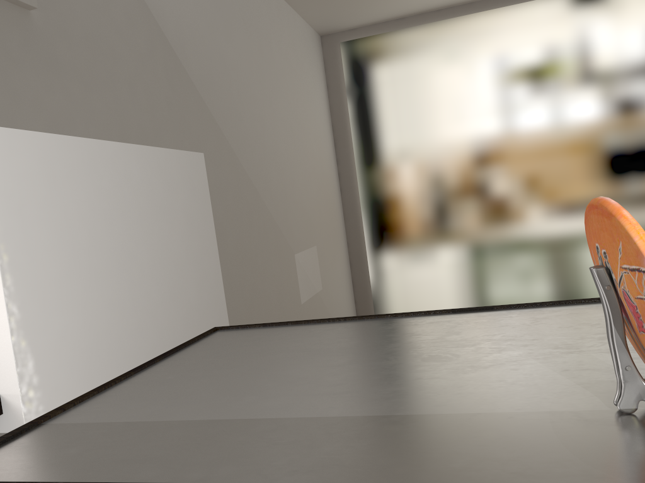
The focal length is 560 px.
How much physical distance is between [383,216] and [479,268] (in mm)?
842

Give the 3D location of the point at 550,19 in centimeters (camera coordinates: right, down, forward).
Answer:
(164, -160, 402)

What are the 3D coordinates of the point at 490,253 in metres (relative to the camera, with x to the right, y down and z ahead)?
(1.28, 0.09, 4.26)

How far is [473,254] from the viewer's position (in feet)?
14.1

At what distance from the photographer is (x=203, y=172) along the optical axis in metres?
2.30

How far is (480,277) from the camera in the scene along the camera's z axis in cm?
430

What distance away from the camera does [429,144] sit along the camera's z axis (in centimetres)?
432

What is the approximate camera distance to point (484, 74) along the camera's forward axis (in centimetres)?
416

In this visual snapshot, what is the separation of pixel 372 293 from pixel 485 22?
87.9 inches

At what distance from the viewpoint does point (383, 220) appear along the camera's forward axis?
4.46 meters

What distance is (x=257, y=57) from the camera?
10.0 ft

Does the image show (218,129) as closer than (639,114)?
Yes

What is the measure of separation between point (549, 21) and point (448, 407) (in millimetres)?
4157

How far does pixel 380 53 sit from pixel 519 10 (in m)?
1.05

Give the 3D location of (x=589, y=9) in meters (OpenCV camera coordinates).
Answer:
(1.88, -1.64, 3.94)

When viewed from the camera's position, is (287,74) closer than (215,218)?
No

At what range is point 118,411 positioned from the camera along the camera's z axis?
0.69 metres

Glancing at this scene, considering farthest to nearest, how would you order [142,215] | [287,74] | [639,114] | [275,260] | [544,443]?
[639,114], [287,74], [275,260], [142,215], [544,443]

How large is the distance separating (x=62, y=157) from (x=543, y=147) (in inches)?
138

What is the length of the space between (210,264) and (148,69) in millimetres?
776

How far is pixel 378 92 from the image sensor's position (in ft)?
14.4

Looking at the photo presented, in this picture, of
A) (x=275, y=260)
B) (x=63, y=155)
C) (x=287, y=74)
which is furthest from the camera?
(x=287, y=74)
